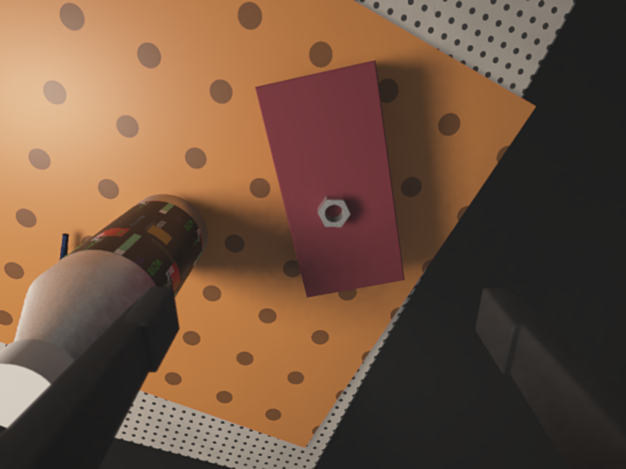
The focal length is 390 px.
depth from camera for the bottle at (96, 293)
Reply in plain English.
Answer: Somewhere near 16.0 centimeters.
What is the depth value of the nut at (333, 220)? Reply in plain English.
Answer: The depth is 22.6 centimeters.
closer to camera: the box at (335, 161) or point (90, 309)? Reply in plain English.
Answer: It looks like point (90, 309) is nearer.
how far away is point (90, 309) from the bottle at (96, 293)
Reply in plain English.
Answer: 0.7 centimeters or so.
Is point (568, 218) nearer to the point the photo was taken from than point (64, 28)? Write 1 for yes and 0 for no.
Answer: 0
